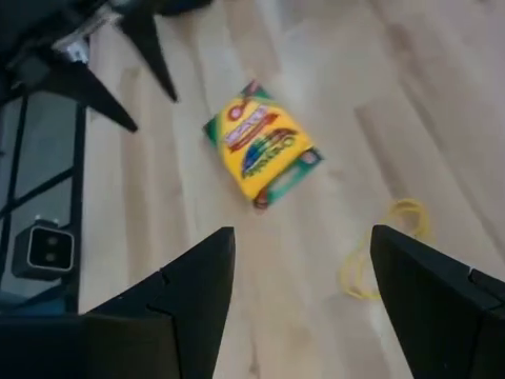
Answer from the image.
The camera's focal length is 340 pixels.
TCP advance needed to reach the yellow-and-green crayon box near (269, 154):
0.188 meters
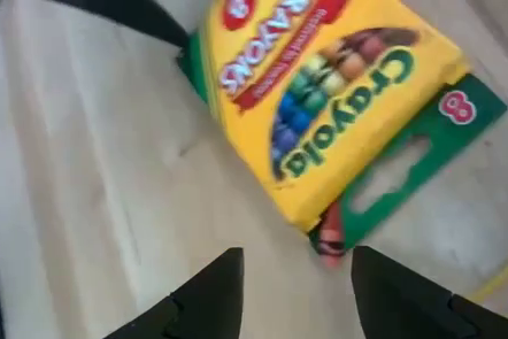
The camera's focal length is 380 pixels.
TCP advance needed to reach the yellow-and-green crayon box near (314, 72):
0.038 meters
